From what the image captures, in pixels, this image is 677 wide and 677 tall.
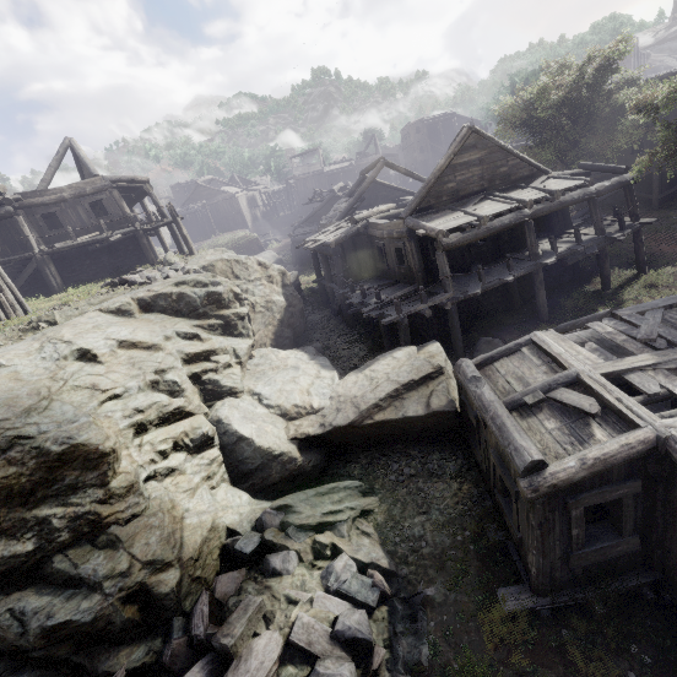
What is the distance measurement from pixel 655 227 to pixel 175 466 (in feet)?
102

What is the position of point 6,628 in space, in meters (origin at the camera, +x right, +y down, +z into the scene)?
(-5.83, 5.10, 7.43)

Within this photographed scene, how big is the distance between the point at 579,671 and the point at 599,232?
17625mm

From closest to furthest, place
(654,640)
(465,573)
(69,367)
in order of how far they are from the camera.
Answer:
(654,640) < (465,573) < (69,367)

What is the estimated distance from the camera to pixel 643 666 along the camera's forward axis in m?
6.45

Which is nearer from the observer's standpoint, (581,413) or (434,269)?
(581,413)

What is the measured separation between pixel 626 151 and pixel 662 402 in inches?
1030

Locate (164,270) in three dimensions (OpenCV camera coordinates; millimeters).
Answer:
(-7894, -3146, 18218)

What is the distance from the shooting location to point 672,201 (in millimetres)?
28428

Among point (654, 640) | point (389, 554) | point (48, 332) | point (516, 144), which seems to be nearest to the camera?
point (654, 640)

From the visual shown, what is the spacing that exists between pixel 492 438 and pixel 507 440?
1165 mm

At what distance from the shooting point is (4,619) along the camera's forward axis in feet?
24.4

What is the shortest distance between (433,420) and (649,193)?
3181 cm

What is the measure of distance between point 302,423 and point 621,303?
15.1m

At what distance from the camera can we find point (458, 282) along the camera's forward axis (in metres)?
17.1

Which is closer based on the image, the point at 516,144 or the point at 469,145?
the point at 469,145

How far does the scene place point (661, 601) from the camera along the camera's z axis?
709 centimetres

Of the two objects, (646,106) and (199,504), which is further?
(646,106)

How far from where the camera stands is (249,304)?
18359 mm

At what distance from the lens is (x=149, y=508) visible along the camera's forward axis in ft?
29.4

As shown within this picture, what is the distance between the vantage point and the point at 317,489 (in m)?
11.0

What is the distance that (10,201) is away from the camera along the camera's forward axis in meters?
19.6

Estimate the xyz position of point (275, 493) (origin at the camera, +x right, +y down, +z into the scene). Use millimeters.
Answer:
(-1800, 4474, 11668)
